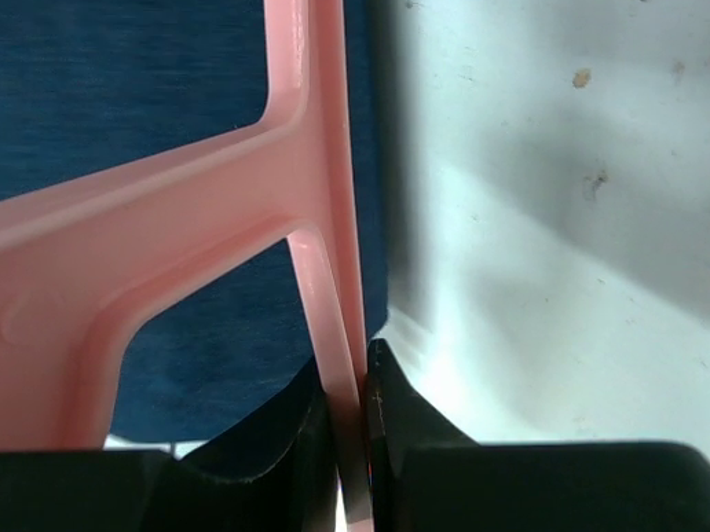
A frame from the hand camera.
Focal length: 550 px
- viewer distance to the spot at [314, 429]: 3.3 in
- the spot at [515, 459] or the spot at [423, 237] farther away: the spot at [423, 237]
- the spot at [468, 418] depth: 9.0 in
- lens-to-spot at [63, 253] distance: 2.6 in
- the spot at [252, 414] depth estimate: 3.6 in
